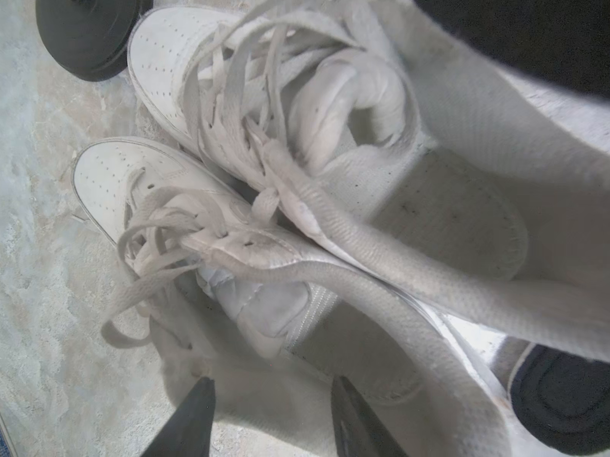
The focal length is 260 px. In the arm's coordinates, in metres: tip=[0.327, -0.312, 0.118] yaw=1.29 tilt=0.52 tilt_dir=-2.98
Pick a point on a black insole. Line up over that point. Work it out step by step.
Black insole: at (569, 419)
Spot straight below the gripper: (306, 310)
Offset right in the picture ≈ 0.158 m
Offset up in the picture ≈ -0.051 m
Picture right, in the arm's axes = (cos(yaw), sin(yaw)) = (cos(1.29), sin(1.29)) = (0.277, 0.961)
Picture up, in the arm's axes = (-sin(yaw), cos(yaw)) = (-0.961, 0.277)
Move = offset right × picture right + offset up × picture up = 0.158 × (0.277, 0.961) + (-0.051) × (-0.961, 0.277) = (0.093, 0.138) m
Goal = tip + move = (0.327, -0.312) + (0.093, 0.138) = (0.420, -0.174) m
Distance to move = √(0.093² + 0.138²) = 0.166 m
Lined up to begin with (within 0.02 m)? 0.166 ≥ 0.02, so no
